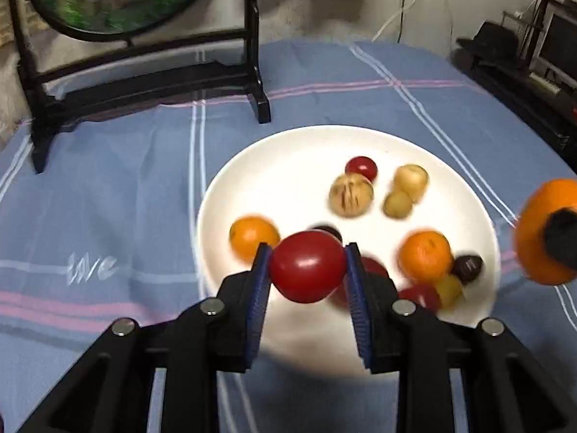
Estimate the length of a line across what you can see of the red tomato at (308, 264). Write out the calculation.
True size ≈ 2.8 cm
Edge pixels: (308, 230), (308, 304)
Size in the image = 304 − 230 = 74 px
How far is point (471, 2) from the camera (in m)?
1.048
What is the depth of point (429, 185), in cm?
29.5
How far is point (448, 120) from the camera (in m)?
0.398
